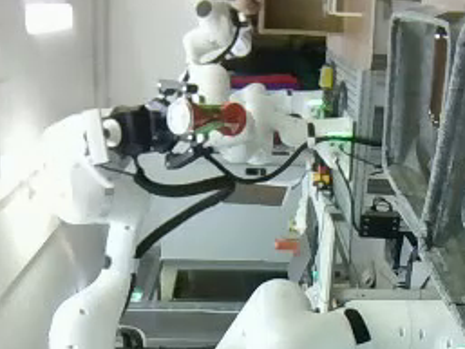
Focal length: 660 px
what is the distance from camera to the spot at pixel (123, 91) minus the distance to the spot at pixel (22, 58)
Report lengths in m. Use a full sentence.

From the camera, the spot at pixel (123, 91) is more distant than the spot at pixel (22, 58) by 1.32 metres.

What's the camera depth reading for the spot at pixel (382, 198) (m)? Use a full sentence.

The scene depth at the spot at pixel (382, 198) is 2.37 metres.

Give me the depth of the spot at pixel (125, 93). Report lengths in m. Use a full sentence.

Measured from the camera, the spot at pixel (125, 93) is 5.20 metres away.

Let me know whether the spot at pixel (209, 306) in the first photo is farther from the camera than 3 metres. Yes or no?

yes

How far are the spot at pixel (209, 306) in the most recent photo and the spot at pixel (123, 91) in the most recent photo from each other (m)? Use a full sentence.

As the crow flies, the spot at pixel (209, 306) in the most recent photo to the spot at pixel (123, 91) in the most recent photo is 1.84 metres.

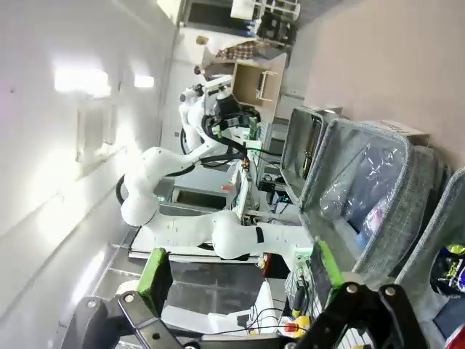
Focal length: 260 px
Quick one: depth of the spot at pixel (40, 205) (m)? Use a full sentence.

The camera is separated from the spot at pixel (40, 205) by 1.86 metres.

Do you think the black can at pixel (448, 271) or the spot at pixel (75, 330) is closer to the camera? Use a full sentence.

In the depth comparison of the black can at pixel (448, 271) and the spot at pixel (75, 330), the closer one is the spot at pixel (75, 330).

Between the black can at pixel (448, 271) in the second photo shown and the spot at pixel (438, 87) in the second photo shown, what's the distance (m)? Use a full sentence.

The direct distance between the black can at pixel (448, 271) in the second photo shown and the spot at pixel (438, 87) in the second photo shown works out to 0.27 metres.

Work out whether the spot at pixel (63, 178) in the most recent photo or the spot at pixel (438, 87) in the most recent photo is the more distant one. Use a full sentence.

Comparing the spot at pixel (438, 87) in the most recent photo and the spot at pixel (63, 178) in the most recent photo, the more distant object is the spot at pixel (63, 178) in the most recent photo.

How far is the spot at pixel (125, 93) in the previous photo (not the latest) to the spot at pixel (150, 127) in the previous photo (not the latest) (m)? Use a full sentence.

The spot at pixel (125, 93) in the previous photo (not the latest) and the spot at pixel (150, 127) in the previous photo (not the latest) are 4.33 metres apart.

